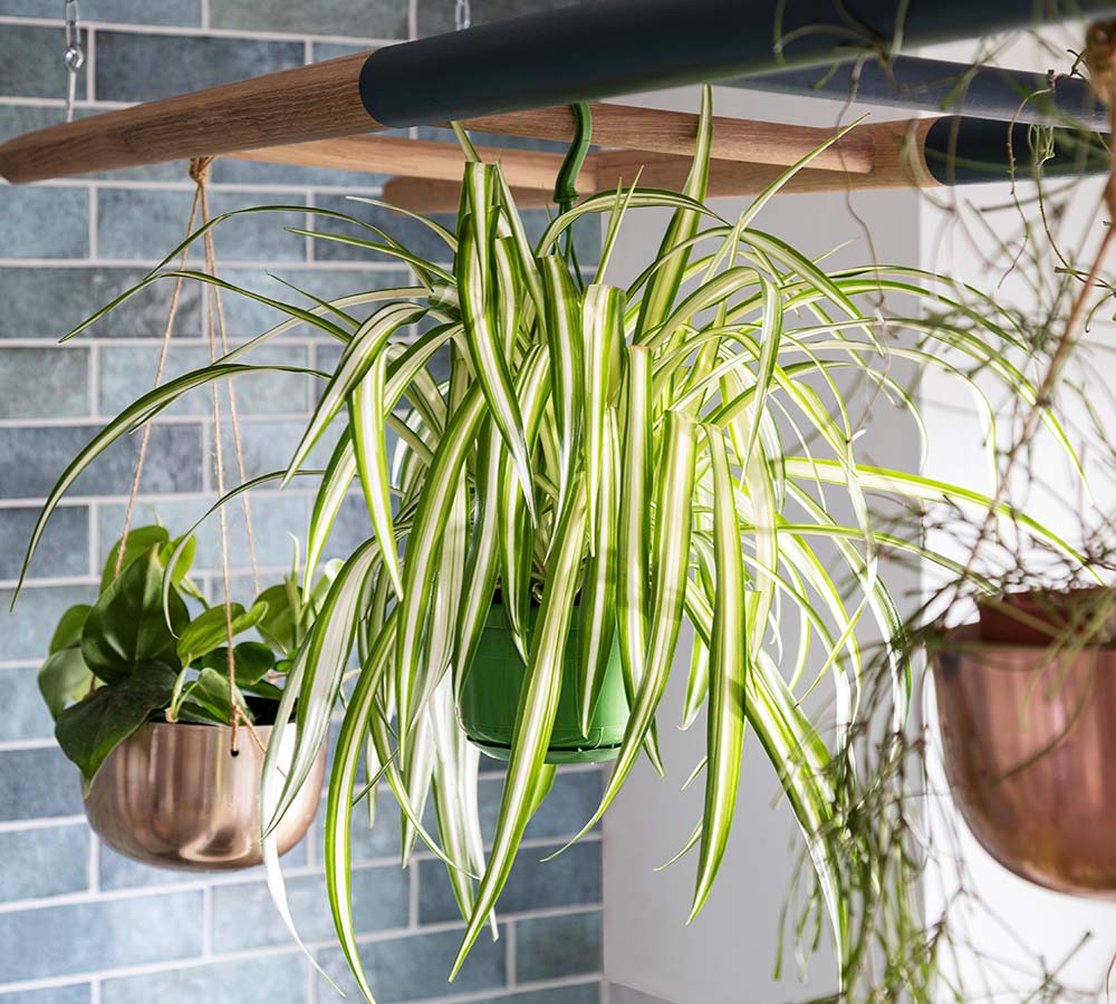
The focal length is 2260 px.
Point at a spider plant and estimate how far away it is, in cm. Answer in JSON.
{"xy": [602, 513], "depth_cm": 150.8}
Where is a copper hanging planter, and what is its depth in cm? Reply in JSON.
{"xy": [192, 798], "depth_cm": 204.2}
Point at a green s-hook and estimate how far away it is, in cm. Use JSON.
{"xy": [574, 157], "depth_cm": 162.1}
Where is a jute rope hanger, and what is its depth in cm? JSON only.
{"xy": [234, 421], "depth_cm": 222.1}
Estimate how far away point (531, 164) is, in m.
2.02
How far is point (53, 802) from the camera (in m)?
2.64
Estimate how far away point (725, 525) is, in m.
1.49
